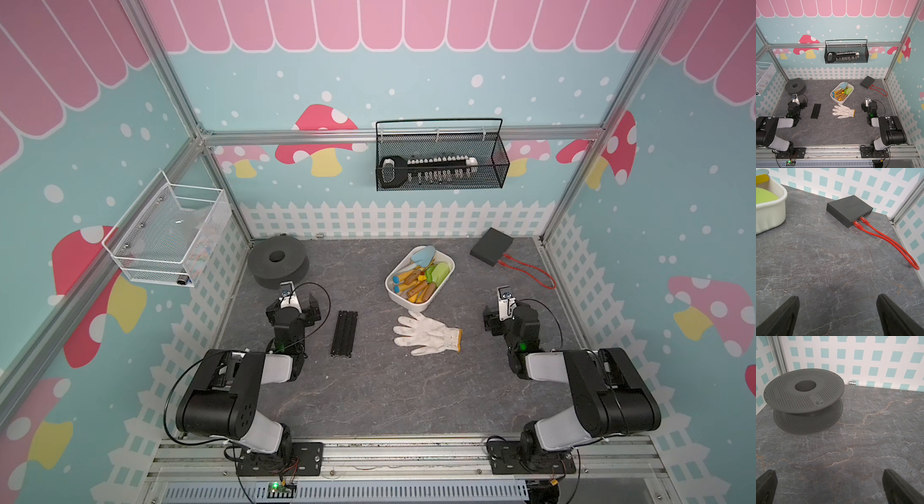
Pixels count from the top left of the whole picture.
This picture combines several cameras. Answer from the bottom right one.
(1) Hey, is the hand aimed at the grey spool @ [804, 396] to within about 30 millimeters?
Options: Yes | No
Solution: No
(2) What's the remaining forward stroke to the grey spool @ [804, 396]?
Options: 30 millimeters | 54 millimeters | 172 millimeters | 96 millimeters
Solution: 172 millimeters
